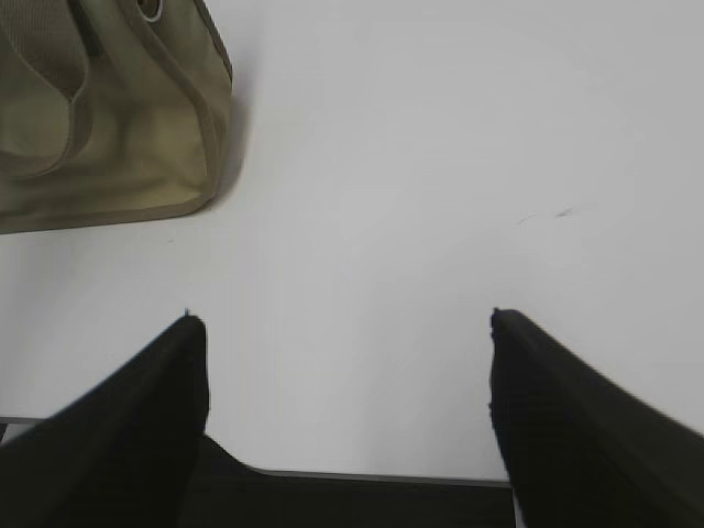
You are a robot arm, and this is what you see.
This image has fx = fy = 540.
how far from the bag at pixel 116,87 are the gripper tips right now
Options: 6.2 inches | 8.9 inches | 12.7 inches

12.7 inches

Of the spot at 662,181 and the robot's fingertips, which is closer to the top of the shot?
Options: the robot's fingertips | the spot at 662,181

the spot at 662,181

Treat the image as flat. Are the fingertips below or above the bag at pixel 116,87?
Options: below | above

below

